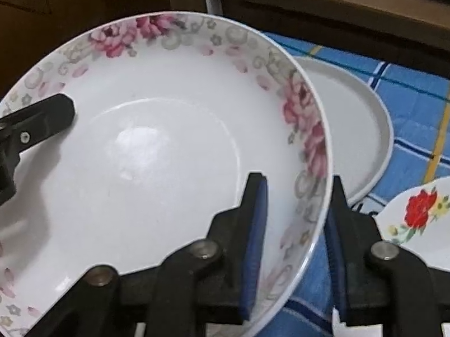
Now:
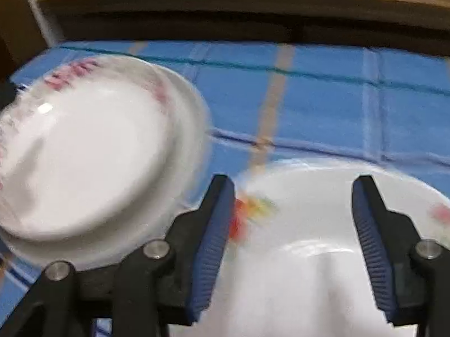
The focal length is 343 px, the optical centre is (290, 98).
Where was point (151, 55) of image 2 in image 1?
[330, 59]
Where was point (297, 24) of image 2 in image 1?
out of view
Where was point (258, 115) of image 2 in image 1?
[431, 133]
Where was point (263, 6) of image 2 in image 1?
[436, 41]
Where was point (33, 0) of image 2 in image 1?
out of view
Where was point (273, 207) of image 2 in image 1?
out of view
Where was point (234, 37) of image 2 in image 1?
[402, 62]
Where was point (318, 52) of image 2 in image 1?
out of view
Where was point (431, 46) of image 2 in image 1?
out of view
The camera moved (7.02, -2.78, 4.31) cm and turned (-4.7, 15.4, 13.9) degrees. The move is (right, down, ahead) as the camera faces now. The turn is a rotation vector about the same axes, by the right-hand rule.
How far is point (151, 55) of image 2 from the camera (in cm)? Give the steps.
In image 1: (330, 59)
Lens distortion: too large to triangulate
Estimated depth: about 32.7 cm
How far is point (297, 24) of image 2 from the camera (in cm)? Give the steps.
In image 1: out of view, so can't triangulate
Estimated depth: about 35.3 cm
